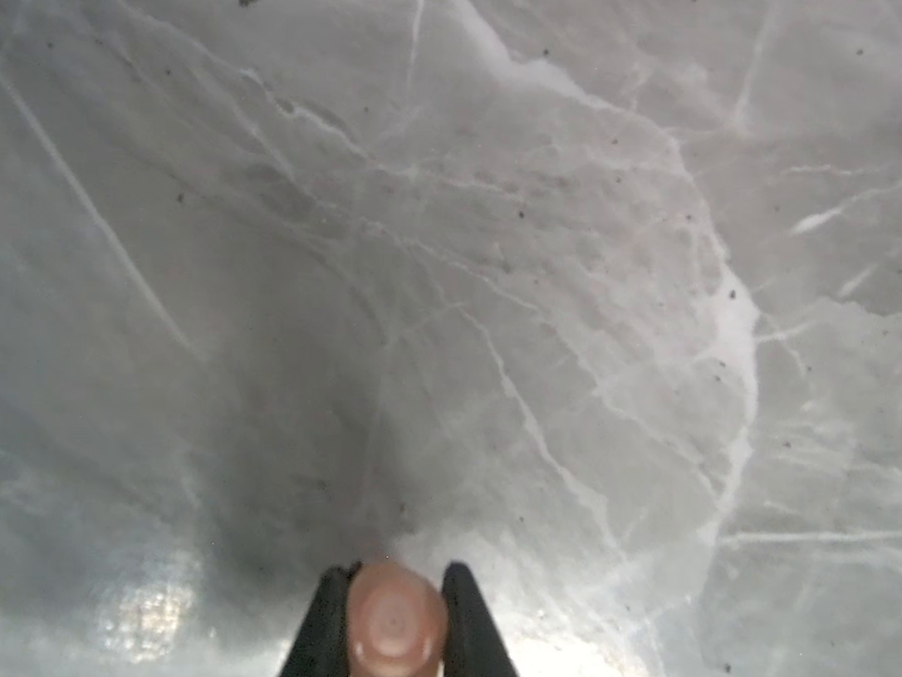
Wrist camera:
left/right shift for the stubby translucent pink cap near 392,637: left: 0.2 cm
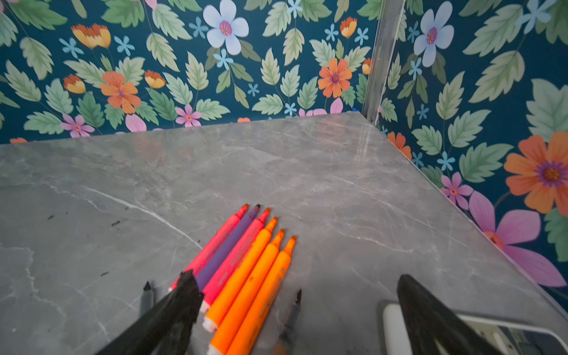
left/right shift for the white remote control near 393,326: right: 8.8 cm
